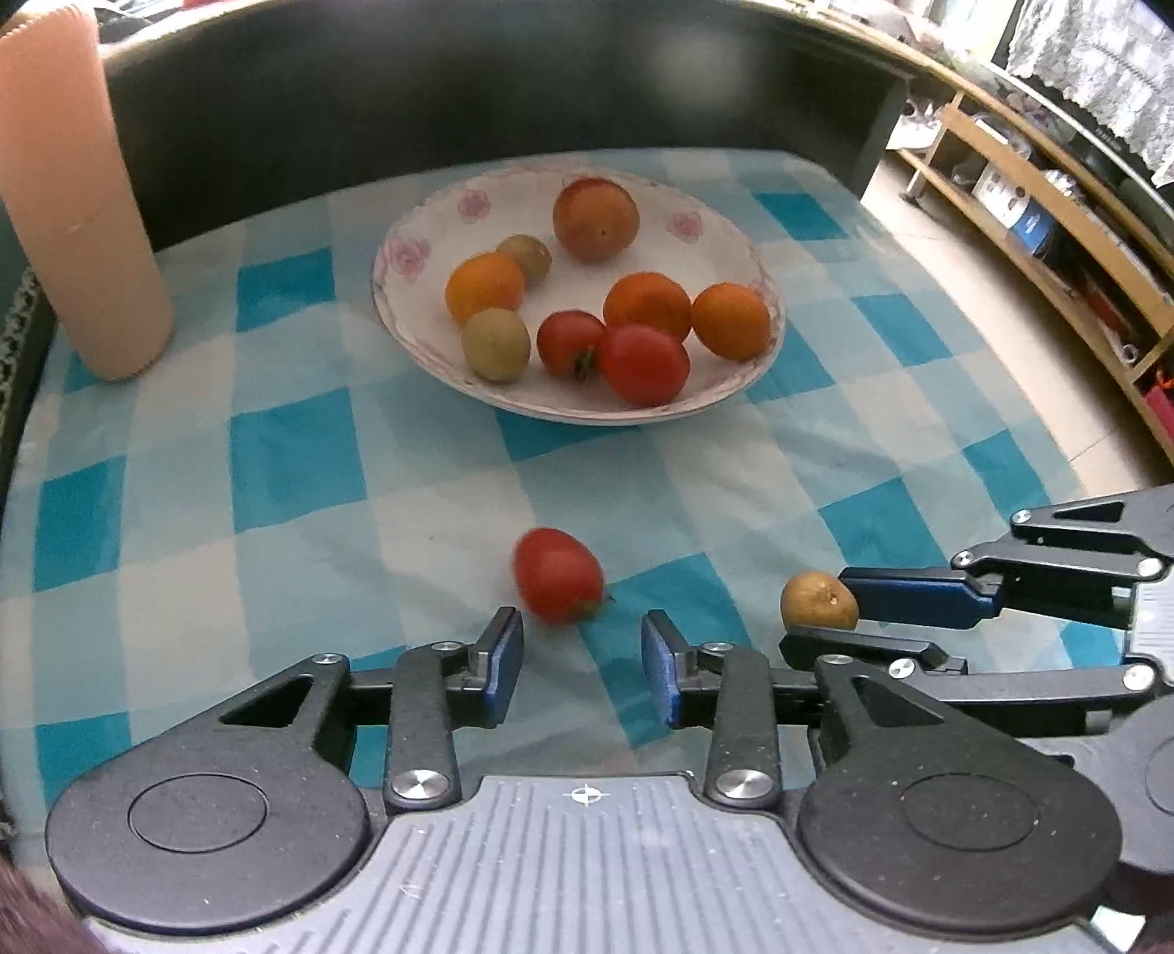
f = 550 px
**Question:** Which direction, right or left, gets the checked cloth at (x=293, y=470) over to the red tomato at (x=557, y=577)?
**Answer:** right

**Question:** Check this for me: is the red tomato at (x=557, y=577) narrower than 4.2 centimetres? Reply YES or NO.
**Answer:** YES.

